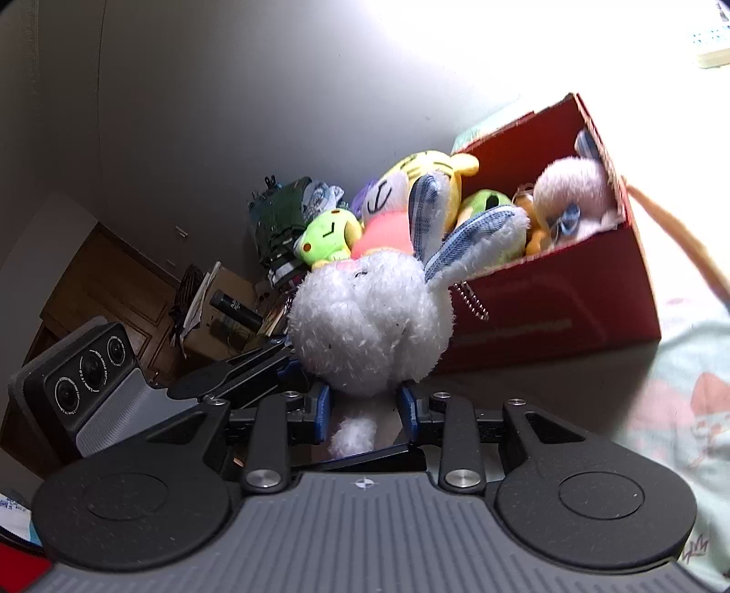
measured depth of the spot at pixel (x=576, y=356):
0.251 m
the red box at pixel (x=561, y=315) observed depth:
0.215 m
camera range to the white rabbit at pixel (x=370, y=319):
0.121 m
